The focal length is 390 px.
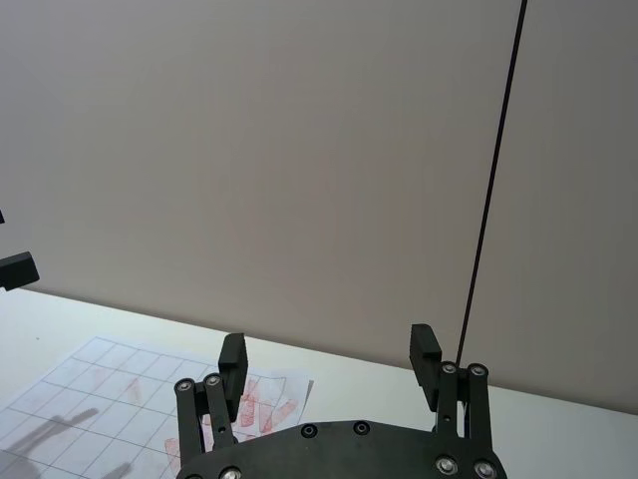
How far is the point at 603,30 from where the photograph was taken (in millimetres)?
290

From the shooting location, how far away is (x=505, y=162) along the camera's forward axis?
344 mm

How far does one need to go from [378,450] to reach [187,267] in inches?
17.34

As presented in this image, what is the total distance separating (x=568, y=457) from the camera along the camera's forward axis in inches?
13.91

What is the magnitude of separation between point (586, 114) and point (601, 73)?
30mm

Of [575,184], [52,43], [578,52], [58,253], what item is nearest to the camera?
[578,52]

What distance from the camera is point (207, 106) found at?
41.3 centimetres

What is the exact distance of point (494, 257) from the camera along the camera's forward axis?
0.378 m

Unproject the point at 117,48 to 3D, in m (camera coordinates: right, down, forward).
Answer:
(-0.214, -0.207, 0.420)

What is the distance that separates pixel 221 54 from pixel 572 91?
31.5 centimetres

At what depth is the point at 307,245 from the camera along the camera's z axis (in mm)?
438

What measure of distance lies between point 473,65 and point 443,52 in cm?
2.7

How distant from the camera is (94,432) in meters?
0.378

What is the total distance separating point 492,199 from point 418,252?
0.088m

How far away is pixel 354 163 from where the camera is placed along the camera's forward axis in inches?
15.22

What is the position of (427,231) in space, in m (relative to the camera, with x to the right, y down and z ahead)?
(0.110, -0.009, 0.389)

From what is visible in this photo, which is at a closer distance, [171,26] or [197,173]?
[171,26]

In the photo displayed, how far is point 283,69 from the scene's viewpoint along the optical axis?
14.75 inches

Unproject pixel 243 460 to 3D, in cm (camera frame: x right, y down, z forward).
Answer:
(-1.9, 5.7, 10.1)

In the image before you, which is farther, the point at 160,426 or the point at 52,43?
the point at 52,43

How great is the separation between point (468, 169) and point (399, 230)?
0.286ft

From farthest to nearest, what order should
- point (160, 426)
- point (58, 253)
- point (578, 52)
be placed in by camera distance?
1. point (58, 253)
2. point (160, 426)
3. point (578, 52)

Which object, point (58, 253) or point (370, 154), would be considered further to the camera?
point (58, 253)
